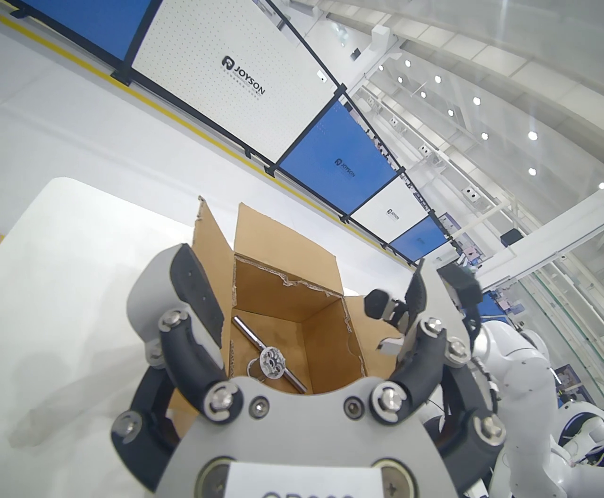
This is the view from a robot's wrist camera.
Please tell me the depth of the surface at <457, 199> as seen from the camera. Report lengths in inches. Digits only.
225.9

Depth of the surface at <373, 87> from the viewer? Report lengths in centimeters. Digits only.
617.9

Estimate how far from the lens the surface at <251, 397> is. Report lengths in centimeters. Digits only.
6.1

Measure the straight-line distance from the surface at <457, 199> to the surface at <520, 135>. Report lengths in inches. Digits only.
73.6

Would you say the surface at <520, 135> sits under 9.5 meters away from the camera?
Yes.

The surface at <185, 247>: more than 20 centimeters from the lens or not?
No.

